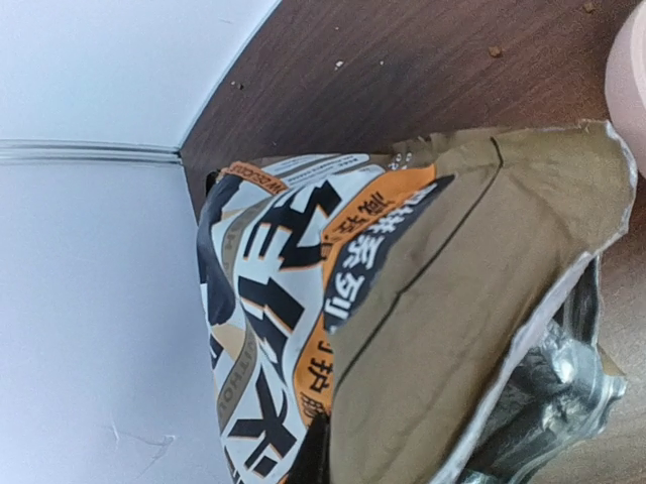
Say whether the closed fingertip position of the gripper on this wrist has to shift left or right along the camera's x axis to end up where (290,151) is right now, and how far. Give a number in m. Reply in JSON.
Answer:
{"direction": "left", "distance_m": 0.049}

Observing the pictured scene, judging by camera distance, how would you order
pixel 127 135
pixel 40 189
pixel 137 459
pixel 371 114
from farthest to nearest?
pixel 127 135
pixel 40 189
pixel 137 459
pixel 371 114

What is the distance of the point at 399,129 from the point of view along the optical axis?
0.287 meters

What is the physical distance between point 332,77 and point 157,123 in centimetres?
38.8

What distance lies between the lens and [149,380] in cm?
43.7

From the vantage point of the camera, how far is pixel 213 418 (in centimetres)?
47.2

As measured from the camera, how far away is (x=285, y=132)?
15.23 inches

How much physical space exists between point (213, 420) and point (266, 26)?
1.957 feet

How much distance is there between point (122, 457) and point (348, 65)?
1.885 ft

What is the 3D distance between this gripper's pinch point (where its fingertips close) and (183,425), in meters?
0.463

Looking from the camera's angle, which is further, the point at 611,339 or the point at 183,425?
the point at 183,425

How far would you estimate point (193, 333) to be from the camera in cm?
51.9

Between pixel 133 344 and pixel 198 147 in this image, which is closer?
pixel 133 344

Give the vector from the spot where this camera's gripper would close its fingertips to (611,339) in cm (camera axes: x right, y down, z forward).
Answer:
(19.8, 0.9, 8.8)

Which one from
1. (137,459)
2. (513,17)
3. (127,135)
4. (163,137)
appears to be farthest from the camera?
(163,137)

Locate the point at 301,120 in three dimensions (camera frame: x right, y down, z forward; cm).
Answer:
(-3.5, -15.1, 36.8)

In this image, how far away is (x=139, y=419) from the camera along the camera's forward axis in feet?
1.309

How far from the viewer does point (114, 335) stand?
0.429 metres

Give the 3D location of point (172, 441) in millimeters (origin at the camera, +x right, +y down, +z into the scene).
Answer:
(-237, 281, 415)

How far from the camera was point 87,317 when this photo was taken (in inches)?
16.19

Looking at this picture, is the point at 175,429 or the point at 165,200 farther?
the point at 165,200

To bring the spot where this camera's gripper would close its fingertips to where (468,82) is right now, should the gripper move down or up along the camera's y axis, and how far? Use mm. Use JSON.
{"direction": "up", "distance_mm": 192}

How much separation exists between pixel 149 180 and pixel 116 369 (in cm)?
35.8

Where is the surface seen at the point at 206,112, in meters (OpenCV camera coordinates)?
(-0.212, -0.238, 0.518)

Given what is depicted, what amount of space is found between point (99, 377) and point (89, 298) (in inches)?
4.73

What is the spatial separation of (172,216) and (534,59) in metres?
0.603

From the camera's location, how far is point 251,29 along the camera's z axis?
426 mm
